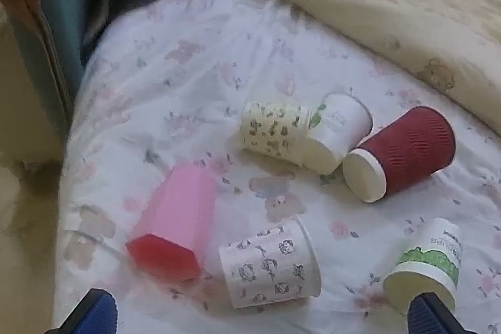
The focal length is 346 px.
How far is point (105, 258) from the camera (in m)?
0.284
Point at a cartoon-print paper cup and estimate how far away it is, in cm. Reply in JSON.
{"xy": [268, 273], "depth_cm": 25.3}
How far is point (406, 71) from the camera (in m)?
0.521
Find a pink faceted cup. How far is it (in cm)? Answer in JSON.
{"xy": [173, 226], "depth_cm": 26.5}
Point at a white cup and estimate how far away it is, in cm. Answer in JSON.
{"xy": [335, 133], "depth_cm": 35.2}
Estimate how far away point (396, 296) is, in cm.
29.1
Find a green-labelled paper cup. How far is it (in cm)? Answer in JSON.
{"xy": [425, 268], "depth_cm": 26.0}
